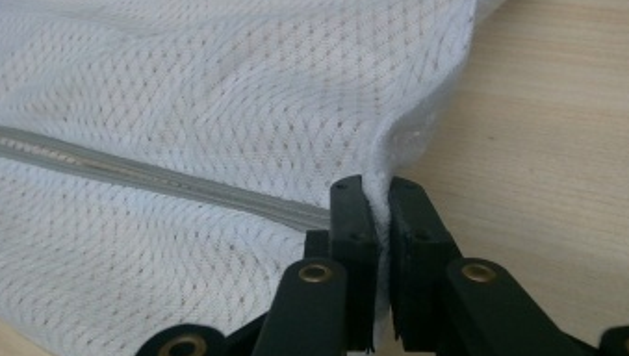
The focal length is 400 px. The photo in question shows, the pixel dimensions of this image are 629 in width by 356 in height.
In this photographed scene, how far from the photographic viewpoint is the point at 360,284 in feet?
0.252

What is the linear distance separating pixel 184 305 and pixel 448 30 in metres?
0.136

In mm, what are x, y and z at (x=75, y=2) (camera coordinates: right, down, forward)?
(-151, -111, 264)

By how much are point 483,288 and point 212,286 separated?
0.106 metres

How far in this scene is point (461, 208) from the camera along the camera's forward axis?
0.443 ft

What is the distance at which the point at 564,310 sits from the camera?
113mm

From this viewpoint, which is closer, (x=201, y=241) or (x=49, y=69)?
(x=201, y=241)

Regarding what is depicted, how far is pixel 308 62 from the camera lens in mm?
170

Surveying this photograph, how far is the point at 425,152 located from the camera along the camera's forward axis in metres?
0.143

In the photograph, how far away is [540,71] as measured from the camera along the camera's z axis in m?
0.143

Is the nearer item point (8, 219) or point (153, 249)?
point (153, 249)

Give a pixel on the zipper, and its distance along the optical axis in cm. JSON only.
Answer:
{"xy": [130, 175], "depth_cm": 19.3}

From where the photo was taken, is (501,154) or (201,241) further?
(201,241)

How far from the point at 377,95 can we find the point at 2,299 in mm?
184

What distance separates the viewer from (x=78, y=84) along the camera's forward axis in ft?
0.691

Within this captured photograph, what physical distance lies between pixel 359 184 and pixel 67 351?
5.50 inches

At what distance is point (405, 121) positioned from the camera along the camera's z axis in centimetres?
12.5

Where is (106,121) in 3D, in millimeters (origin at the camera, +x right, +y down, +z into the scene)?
(-101, -28, 202)
